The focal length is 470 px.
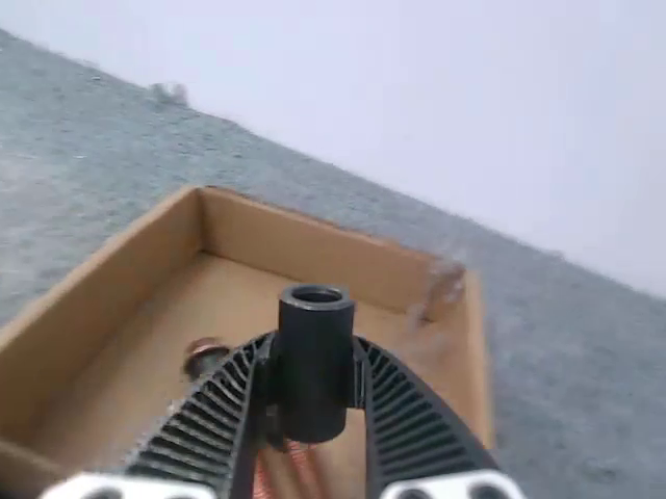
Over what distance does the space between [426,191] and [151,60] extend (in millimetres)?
318

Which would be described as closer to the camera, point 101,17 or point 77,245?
point 77,245

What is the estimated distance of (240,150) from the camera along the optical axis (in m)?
0.448

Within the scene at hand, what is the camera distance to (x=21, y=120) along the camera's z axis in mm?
394

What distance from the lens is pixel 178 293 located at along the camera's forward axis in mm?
275

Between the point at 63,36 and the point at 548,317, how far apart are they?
0.576 metres

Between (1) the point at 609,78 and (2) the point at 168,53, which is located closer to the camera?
(1) the point at 609,78

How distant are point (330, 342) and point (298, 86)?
37.1 centimetres

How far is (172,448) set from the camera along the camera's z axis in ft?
0.273

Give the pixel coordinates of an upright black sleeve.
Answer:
[316,312]

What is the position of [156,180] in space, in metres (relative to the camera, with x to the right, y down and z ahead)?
(-0.145, -0.055, 0.368)

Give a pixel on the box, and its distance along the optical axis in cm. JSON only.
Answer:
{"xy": [301, 244], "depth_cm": 29.0}

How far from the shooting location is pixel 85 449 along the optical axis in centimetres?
19.2

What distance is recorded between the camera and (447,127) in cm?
40.2

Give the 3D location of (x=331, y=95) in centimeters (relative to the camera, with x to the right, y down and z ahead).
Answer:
(-1.0, -14.2, 42.9)

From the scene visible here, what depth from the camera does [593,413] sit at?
0.930 ft

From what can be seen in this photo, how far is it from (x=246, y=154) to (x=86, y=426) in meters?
0.296

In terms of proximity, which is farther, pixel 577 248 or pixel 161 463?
pixel 577 248

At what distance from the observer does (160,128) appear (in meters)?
0.447
